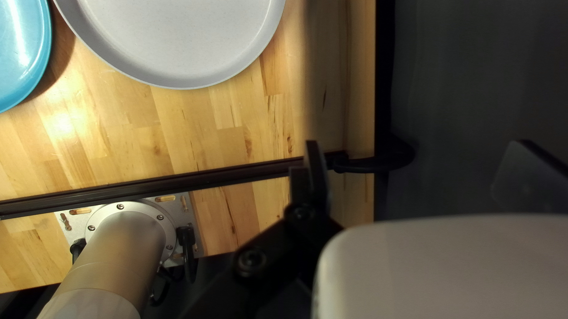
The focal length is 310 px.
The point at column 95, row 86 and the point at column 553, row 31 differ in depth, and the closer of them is the point at column 553, row 31.
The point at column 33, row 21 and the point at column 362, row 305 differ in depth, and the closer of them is the point at column 362, row 305.
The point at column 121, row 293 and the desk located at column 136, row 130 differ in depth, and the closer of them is the point at column 121, row 293.
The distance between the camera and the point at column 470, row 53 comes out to 0.361 m.
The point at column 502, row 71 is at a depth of 0.326 m.
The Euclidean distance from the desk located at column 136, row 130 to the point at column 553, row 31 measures 0.458 m.
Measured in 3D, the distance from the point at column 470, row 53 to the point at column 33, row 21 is 0.493 m.
